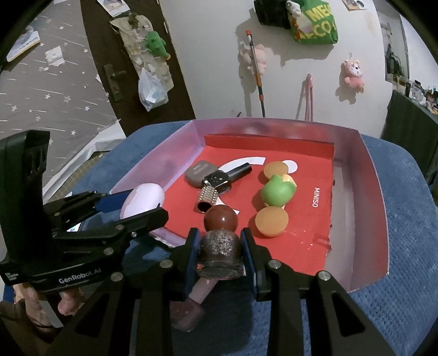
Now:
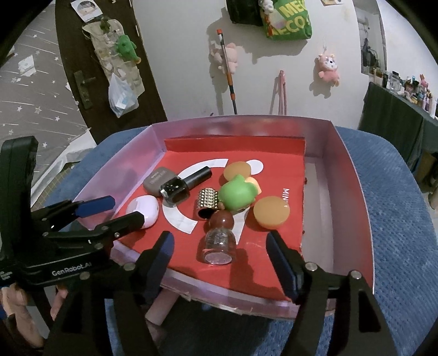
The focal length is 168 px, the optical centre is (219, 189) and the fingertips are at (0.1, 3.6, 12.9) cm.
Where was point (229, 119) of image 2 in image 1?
[264, 121]
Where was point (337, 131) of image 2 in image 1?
[362, 139]
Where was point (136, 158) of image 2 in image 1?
[176, 151]
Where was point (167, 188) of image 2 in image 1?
[211, 180]
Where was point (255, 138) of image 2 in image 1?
[289, 140]
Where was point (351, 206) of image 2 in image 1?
[371, 206]
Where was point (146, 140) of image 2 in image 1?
[186, 135]
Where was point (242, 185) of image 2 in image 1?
[283, 184]
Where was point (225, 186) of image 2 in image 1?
[268, 184]
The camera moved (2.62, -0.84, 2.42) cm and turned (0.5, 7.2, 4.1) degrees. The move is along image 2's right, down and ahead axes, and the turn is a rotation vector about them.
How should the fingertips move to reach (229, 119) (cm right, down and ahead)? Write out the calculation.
Same point in image 1: (264, 121)
Lens distortion: too large to triangulate
Depth ≈ 24.1 cm
Right of the camera ≈ 1.5 cm
Down from the camera ≈ -10.8 cm
Offset = (right, down, depth) − fingertips = (1.5, -10.8, 24.1) − (0.1, 3.6, 12.9) = (1.4, -14.4, 11.2) cm
Between the fingers? no
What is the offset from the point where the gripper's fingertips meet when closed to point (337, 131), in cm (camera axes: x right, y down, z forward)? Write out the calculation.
Same point in image 1: (362, 139)
Lens distortion: too large to triangulate
Depth ≈ 15.8 cm
Right of the camera ≈ 14.3 cm
Down from the camera ≈ -7.1 cm
Offset = (right, down, depth) − fingertips = (14.3, -7.1, 15.8) − (0.1, 3.6, 12.9) = (14.2, -10.7, 2.9) cm
Between the fingers? no
